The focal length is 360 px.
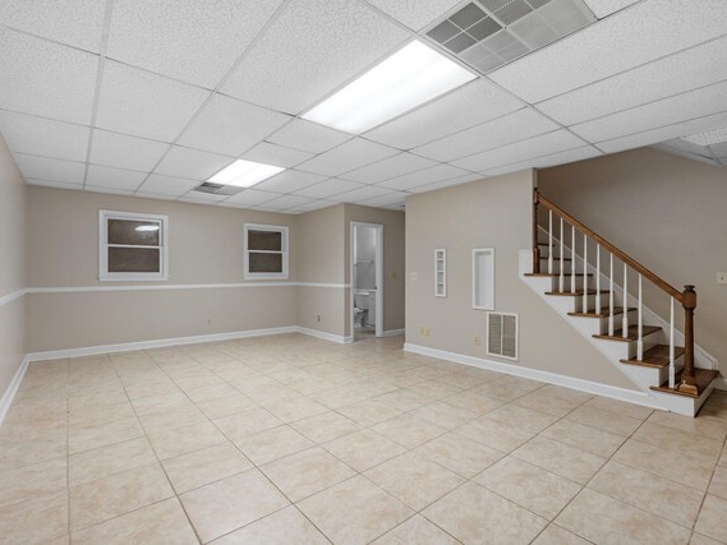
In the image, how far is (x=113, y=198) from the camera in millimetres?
5740

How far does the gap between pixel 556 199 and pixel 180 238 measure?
6.22 m

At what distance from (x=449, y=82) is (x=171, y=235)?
18.2 ft

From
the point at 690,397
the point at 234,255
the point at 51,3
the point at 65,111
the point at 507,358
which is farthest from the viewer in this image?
the point at 234,255

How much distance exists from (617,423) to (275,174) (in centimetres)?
445

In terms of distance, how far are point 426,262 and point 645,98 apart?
134 inches

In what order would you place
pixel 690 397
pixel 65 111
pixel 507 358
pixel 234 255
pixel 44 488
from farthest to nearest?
1. pixel 234 255
2. pixel 507 358
3. pixel 690 397
4. pixel 65 111
5. pixel 44 488

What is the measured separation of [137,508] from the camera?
1996mm

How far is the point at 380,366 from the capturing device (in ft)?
16.4

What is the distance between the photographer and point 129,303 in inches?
232

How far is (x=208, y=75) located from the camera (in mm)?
2301

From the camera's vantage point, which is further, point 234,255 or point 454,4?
point 234,255

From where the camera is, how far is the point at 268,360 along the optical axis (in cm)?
533

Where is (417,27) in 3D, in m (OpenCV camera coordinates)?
(0.27, -1.27, 1.89)

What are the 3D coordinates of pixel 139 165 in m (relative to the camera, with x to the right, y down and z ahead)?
(-2.63, -1.26, 4.19)

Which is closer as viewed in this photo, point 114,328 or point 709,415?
point 709,415

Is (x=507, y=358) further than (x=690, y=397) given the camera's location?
Yes

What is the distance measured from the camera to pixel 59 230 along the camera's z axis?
17.4 feet

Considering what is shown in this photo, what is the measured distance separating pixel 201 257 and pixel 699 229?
728 cm

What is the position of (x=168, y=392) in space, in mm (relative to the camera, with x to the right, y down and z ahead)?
(-2137, 1310, 3898)

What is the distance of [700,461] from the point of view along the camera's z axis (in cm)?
259

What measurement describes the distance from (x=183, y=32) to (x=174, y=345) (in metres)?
5.61

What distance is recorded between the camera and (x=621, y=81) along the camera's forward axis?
2414mm
